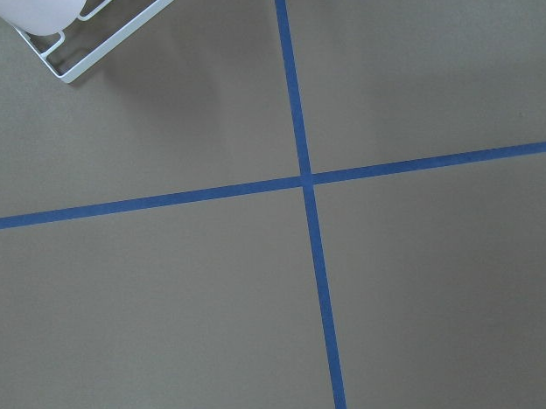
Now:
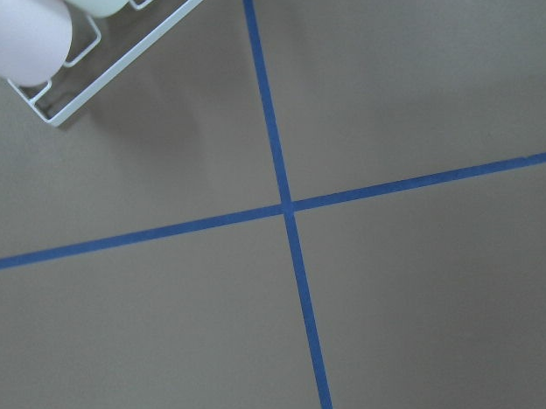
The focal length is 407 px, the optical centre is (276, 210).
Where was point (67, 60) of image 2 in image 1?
[81, 14]
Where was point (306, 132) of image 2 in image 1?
[330, 102]
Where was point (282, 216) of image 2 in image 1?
[300, 188]
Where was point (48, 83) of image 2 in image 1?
[61, 37]
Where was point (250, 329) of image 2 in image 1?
[262, 303]
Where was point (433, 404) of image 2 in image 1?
[446, 388]
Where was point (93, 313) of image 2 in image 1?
[100, 279]
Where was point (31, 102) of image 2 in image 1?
[42, 56]
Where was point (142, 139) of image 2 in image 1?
[157, 101]
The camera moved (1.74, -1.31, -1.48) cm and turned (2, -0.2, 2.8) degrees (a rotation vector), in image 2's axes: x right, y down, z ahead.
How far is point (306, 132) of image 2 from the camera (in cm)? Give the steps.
In image 1: (330, 102)
Lens distortion: small
Corrected for the turn = (330, 102) rotated by (-2, 0.2, -2.8) degrees = (326, 115)
Disparity in x = 326 - 306 = 20 px
Pixels from centre = 326 - 276 = 50 px
Depth = (focal length × move right - pixels from centre × move ahead) / disparity = (407 × 1.74 - 50 × (-1.48)) / 20 = (708.18 - (-74)) / 20 = 782.18 / 20 = 39.1 cm
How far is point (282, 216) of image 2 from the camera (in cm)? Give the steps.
In image 1: (300, 188)
Lens distortion: small
Corrected for the turn = (300, 188) rotated by (-2, 0.2, -2.8) degrees = (301, 201)
Disparity in x = 301 - 282 = 19 px
Pixels from centre = 301 - 276 = 25 px
Depth = (focal length × move right - pixels from centre × move ahead) / disparity = (407 × 1.74 - 25 × (-1.48)) / 19 = (708.18 - (-37)) / 19 = 745.18 / 19 = 39.2 cm
